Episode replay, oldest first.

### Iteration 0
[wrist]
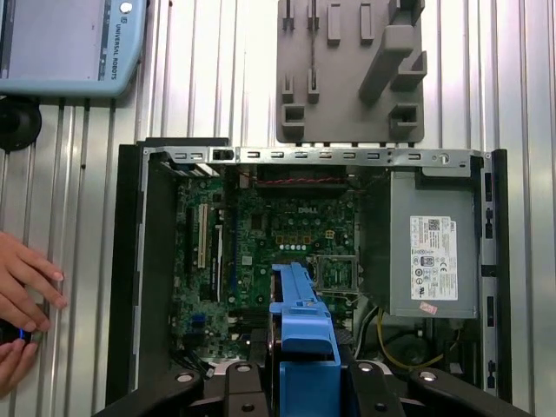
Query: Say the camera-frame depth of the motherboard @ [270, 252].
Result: 468 mm.

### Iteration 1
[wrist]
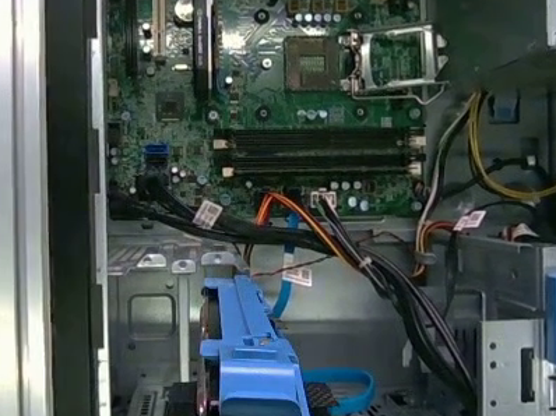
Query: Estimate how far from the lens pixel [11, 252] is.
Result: 417 mm.

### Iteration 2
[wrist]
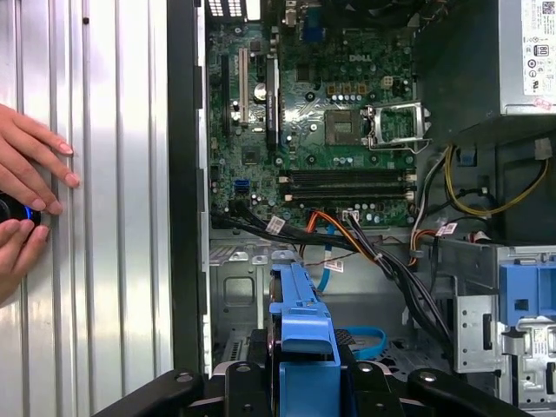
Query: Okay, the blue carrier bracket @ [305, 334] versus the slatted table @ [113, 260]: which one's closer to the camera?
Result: The blue carrier bracket.
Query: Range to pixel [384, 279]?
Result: 430 mm.

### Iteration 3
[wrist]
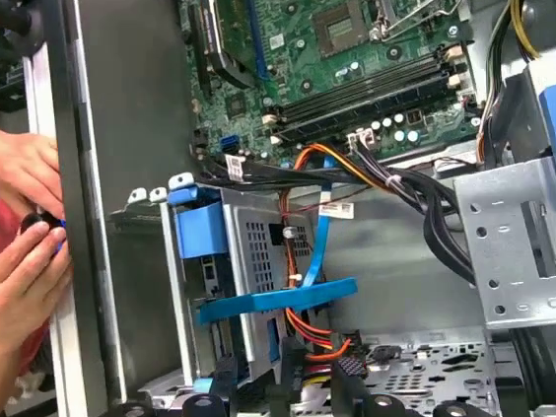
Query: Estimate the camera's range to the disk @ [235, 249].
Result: 218 mm.
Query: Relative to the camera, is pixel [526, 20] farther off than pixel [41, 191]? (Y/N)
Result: N.
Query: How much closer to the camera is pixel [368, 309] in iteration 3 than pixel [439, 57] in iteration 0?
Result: 166 mm.
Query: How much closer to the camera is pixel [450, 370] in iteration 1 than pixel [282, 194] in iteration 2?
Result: 63 mm.
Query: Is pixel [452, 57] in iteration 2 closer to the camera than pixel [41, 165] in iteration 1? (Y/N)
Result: Y.
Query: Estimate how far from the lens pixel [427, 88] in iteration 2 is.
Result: 394 mm.
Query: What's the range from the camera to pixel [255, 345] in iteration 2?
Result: 137 mm.
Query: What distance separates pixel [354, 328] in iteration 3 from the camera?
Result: 330 mm.
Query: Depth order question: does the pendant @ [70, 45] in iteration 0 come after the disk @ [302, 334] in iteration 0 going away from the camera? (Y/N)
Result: Y.
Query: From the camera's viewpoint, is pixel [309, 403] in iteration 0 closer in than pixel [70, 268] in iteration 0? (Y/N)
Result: Y.
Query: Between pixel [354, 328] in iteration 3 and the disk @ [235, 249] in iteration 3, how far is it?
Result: 163 mm.
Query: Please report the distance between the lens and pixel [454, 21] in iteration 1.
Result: 407 mm.
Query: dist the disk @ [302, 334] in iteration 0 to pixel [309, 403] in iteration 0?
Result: 24 mm.
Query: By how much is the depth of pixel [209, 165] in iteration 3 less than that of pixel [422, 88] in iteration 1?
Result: 127 mm.
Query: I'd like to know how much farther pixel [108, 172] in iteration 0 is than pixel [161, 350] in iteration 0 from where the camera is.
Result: 104 mm.
